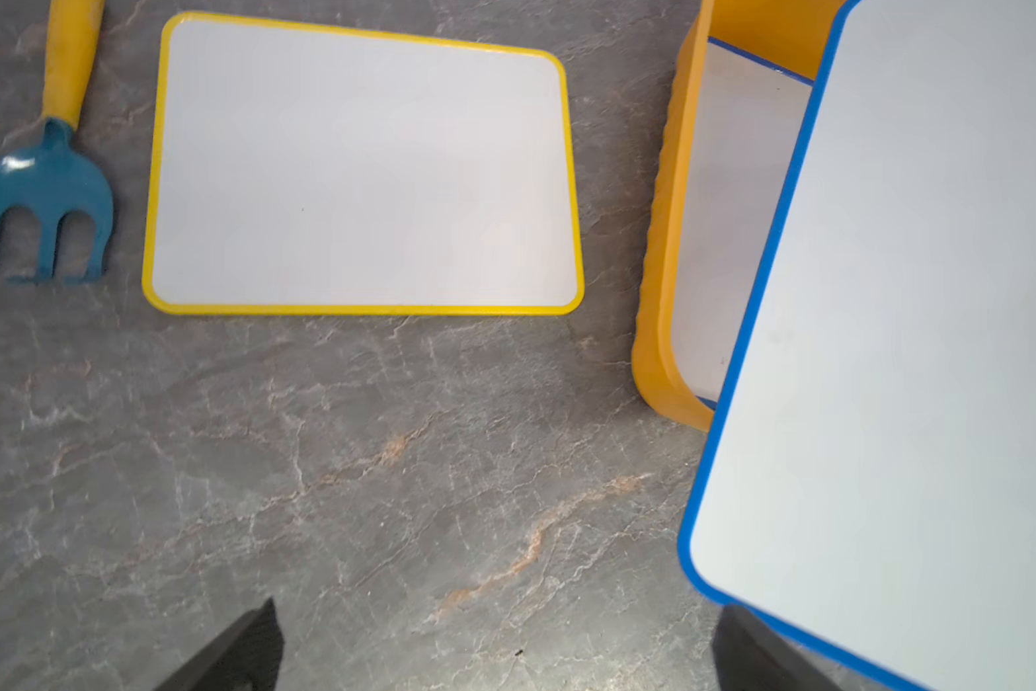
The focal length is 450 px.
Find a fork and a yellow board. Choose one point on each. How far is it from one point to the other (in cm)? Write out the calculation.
Fork: pixel (47, 190), depth ≈ 28.1 cm
Yellow board: pixel (366, 170), depth ≈ 32.6 cm
Offset in the image plane ≈ 19.3 cm
Depth offset = 32.6 - 28.1 = 4.5 cm
Straight-line distance = √(offset in the image plane² + depth offset²) = √(19.3² + 4.5²) = 19.8 cm
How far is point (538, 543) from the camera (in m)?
0.305
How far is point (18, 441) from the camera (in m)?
0.263
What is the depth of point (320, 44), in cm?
33.6
